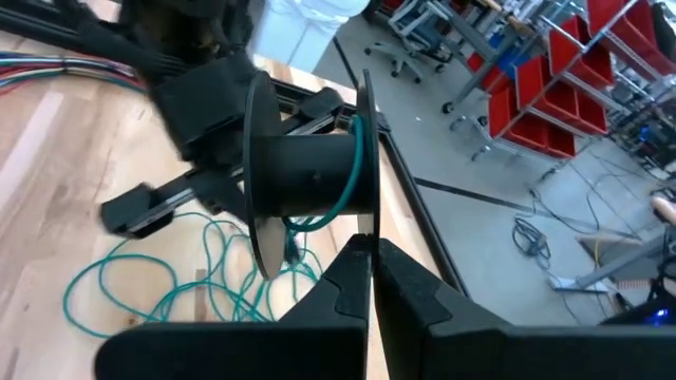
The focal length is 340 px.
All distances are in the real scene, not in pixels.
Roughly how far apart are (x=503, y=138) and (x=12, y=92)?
3.141 m

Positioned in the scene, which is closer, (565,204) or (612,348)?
(612,348)

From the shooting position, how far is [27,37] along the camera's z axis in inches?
17.36

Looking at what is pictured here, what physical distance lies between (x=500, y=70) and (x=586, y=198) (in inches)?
71.18

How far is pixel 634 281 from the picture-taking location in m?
2.509

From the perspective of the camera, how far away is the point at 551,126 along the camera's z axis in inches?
123.50

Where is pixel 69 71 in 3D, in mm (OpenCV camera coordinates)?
(-346, -154, 432)

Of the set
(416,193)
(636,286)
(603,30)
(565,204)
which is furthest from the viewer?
(565,204)

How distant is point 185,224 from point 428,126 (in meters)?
2.857

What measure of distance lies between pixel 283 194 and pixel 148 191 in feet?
0.484

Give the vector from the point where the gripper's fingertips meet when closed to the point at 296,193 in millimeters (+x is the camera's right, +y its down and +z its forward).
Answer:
(-26, -18, 8)

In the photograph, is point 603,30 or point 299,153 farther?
point 603,30

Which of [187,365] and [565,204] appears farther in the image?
[565,204]

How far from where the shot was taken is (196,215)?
15.40 inches

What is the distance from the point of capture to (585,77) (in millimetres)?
2610

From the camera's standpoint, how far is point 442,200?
2.284 m

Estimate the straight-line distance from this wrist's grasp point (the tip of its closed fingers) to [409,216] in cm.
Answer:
50.0

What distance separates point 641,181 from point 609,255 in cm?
349.4

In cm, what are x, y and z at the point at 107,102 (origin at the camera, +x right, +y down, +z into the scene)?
(-30.1, -11.5, 43.7)

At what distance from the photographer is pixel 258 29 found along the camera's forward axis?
6.230 ft

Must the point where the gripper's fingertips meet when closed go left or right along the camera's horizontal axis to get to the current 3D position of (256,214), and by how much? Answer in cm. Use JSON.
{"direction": "left", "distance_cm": 3.5}

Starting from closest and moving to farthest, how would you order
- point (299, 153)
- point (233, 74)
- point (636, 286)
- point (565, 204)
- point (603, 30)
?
1. point (299, 153)
2. point (233, 74)
3. point (603, 30)
4. point (636, 286)
5. point (565, 204)

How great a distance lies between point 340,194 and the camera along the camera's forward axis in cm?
11.8

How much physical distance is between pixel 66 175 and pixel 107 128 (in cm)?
8.7

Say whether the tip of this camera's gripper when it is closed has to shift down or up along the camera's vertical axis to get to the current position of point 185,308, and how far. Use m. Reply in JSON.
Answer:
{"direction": "down", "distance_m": 0.092}

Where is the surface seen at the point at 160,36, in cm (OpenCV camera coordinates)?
(-11.4, -9.9, 21.5)

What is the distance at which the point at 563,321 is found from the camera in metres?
2.001
